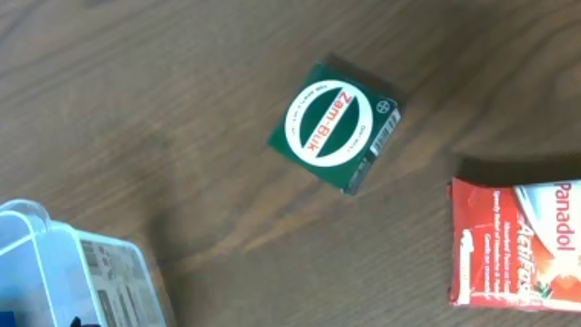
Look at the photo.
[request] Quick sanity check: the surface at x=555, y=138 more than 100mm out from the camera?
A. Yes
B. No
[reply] A.
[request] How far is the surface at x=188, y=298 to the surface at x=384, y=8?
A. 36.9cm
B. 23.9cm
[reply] B.
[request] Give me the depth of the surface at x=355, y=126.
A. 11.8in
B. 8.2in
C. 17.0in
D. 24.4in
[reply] A.
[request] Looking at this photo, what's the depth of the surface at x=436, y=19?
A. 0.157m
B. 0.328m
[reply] B.
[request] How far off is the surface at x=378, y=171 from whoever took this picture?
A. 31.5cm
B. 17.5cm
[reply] A.
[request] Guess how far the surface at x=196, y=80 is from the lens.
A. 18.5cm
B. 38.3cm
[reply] B.
